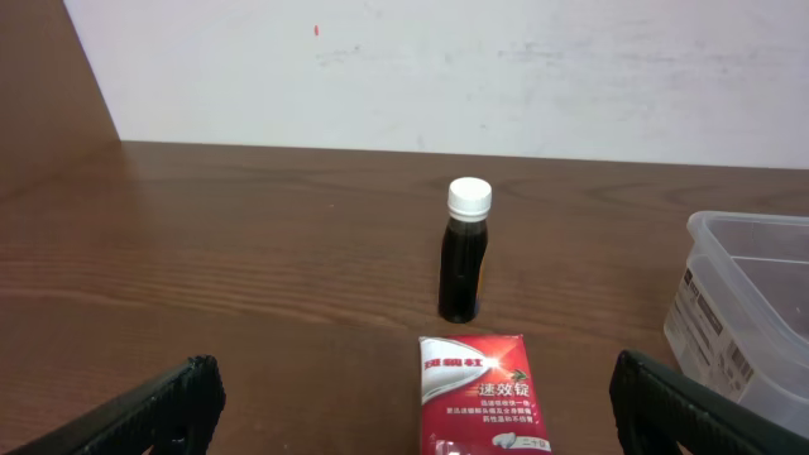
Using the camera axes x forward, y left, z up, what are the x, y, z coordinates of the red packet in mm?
(224, -41, -102)
